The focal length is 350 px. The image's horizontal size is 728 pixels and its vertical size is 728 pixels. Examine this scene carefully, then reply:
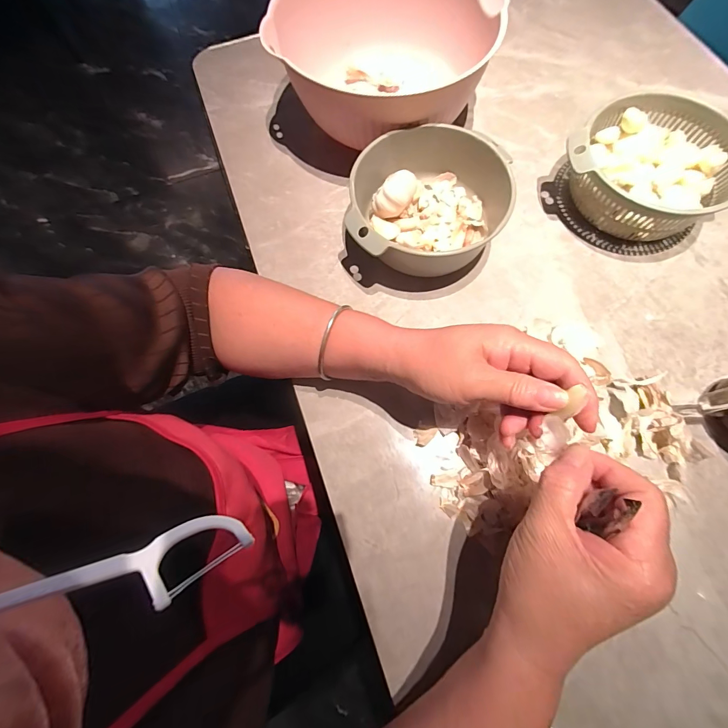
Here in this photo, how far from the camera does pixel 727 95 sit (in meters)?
0.442

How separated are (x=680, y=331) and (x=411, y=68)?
47.3 cm

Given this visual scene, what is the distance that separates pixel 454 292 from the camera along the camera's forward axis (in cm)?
38.9

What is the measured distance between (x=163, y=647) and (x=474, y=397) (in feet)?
0.792

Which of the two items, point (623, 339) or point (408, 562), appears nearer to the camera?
point (408, 562)

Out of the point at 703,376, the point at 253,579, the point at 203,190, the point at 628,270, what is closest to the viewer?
the point at 253,579

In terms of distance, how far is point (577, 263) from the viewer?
39.1 cm

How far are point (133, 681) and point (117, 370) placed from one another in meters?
0.188

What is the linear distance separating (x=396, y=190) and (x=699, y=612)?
1.521 feet

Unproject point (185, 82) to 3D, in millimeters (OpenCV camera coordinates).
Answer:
(-779, -1234, 1498)

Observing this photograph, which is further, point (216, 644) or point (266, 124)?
point (266, 124)

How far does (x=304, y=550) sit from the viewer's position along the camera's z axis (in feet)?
1.673

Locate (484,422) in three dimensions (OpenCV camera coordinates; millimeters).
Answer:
(114, 54, 335)

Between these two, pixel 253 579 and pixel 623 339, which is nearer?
pixel 253 579

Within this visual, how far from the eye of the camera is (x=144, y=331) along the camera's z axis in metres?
0.293

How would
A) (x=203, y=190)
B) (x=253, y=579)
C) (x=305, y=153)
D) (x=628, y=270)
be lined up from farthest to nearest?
(x=203, y=190)
(x=305, y=153)
(x=628, y=270)
(x=253, y=579)

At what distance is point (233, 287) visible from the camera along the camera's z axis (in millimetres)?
323

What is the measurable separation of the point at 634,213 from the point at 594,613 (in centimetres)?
36.1

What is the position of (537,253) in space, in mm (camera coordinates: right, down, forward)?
(198, -127, 395)

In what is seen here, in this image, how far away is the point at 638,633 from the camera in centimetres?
29.2

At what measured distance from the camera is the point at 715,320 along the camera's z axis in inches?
14.28

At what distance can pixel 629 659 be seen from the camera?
287 mm

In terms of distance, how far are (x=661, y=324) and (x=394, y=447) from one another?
1.010ft
